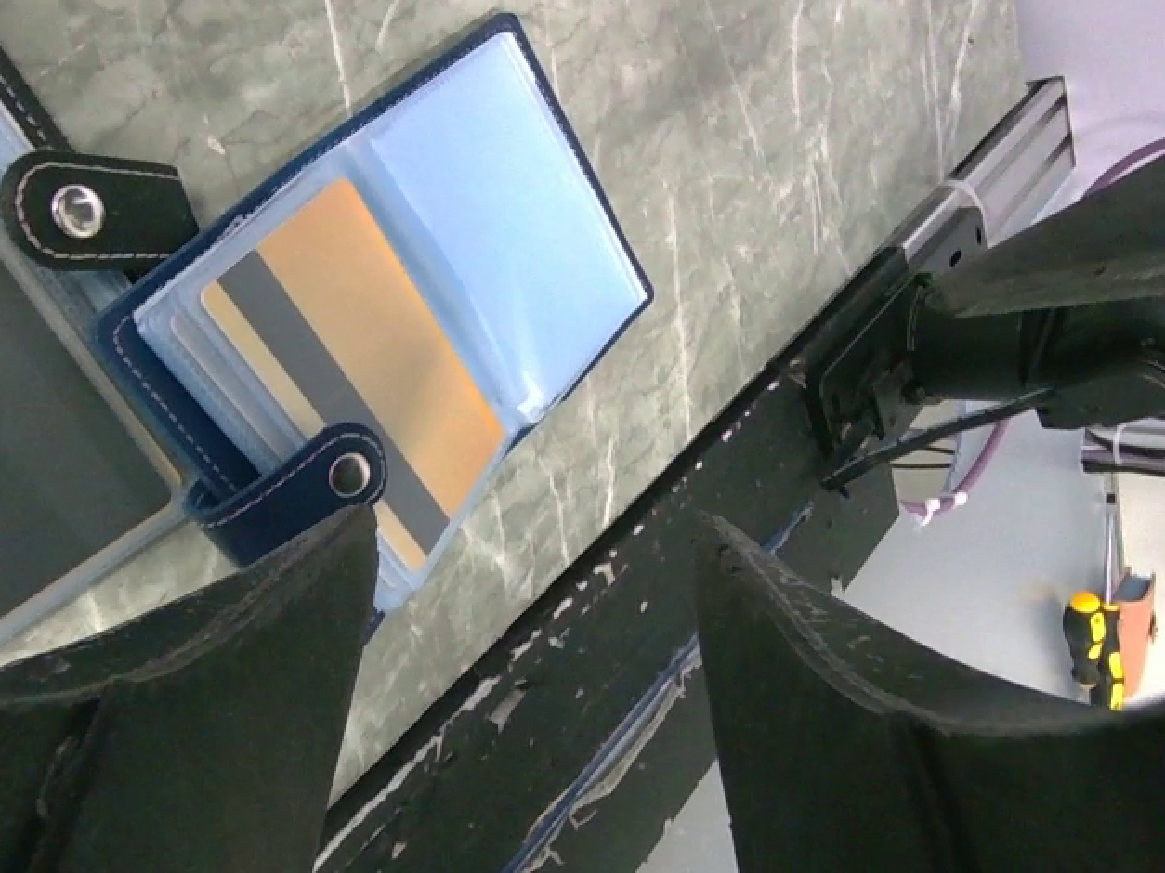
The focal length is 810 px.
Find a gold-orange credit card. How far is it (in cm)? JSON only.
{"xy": [324, 320], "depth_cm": 18.5}
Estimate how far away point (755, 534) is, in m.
0.348
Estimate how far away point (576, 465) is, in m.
0.275
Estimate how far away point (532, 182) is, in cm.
23.6
